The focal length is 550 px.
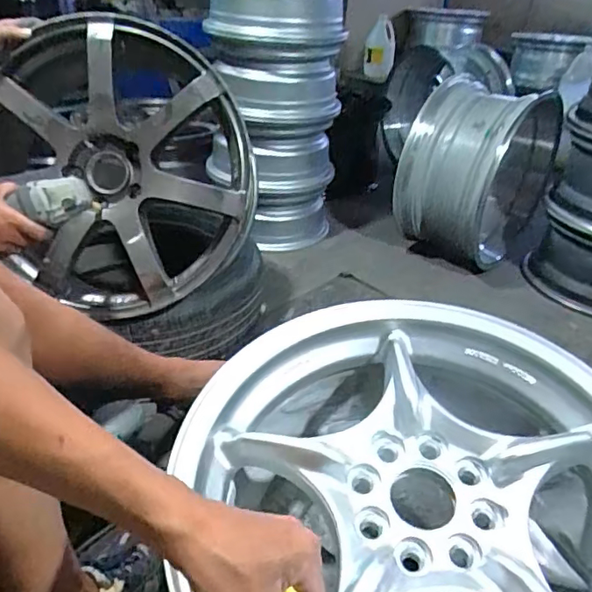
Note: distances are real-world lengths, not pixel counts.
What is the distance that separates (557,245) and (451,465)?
105.4 centimetres

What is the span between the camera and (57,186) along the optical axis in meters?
0.762

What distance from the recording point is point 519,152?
151.1cm

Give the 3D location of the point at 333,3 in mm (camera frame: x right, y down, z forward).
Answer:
(80, -628, 1177)

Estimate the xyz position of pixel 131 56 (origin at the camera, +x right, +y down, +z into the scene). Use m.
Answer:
(-0.284, -0.415, 0.948)

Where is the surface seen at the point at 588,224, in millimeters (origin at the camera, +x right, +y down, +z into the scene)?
(688, -168, 1290)

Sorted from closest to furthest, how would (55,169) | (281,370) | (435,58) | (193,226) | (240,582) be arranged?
(240,582) < (281,370) < (55,169) < (193,226) < (435,58)

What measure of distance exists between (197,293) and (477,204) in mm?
762

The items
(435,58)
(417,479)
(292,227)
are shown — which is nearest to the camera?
(417,479)

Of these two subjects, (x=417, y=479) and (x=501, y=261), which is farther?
(x=501, y=261)

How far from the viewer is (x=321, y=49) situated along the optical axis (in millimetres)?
1264

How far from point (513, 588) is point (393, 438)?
14.4 centimetres

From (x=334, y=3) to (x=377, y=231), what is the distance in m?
0.644

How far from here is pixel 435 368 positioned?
58.2 cm

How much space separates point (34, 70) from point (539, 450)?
88.5cm

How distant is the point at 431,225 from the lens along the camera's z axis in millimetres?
1480

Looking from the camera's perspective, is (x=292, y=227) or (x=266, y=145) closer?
(x=266, y=145)

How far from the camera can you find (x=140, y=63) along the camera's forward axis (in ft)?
3.162

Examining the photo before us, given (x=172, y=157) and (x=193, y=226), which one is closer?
(x=193, y=226)

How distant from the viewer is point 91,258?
4.351ft

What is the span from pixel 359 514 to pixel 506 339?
22.6cm

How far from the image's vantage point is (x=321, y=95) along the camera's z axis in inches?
52.02

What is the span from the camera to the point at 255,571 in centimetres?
32.2
